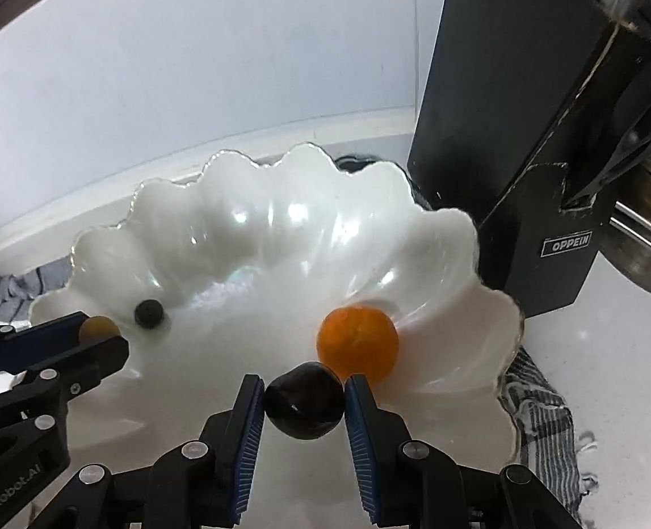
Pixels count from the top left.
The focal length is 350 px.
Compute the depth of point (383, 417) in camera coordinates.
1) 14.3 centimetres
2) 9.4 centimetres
2
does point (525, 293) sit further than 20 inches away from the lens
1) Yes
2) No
2
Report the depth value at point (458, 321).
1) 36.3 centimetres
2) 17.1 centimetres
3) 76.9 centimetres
2
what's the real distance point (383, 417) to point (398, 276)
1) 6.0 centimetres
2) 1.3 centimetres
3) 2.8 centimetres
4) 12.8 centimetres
4
